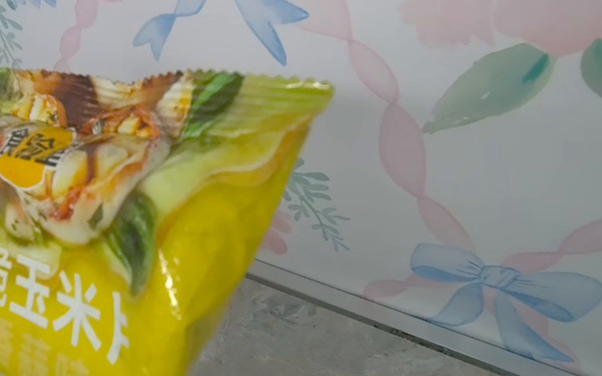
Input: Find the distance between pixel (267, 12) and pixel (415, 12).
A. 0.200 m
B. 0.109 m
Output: B
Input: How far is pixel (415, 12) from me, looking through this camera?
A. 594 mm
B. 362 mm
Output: B
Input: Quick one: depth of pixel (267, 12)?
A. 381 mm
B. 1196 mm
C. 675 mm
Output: A
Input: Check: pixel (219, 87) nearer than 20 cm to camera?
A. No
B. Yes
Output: B
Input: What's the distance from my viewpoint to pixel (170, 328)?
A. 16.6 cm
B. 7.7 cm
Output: B
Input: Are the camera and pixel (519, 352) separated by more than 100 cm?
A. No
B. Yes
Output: A
